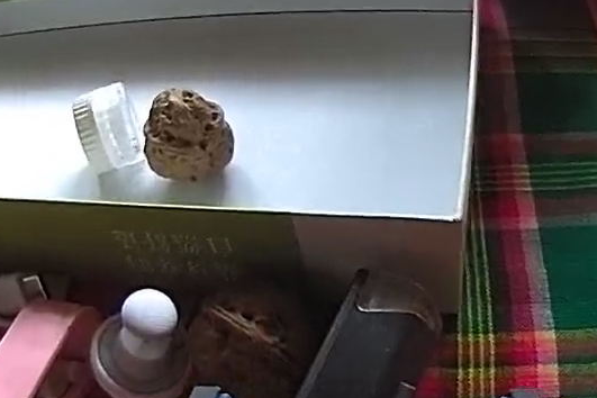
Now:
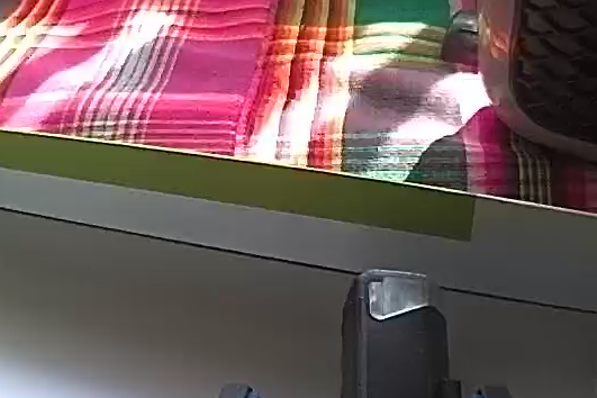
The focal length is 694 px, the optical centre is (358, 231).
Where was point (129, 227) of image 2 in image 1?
[196, 7]
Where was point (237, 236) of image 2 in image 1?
out of view
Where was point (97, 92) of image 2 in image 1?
out of view
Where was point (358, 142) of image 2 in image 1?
out of view
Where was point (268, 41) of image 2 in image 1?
out of view
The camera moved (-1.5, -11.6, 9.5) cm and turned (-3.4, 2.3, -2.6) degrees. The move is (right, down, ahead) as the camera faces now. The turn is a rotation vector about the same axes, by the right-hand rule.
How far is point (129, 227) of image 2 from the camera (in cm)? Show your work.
Match in image 1: (196, 7)
Lens distortion: too large to triangulate
Estimated depth ≈ 18.1 cm
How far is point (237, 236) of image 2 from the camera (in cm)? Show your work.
Match in image 1: out of view, so can't triangulate
Estimated depth ≈ 17.2 cm
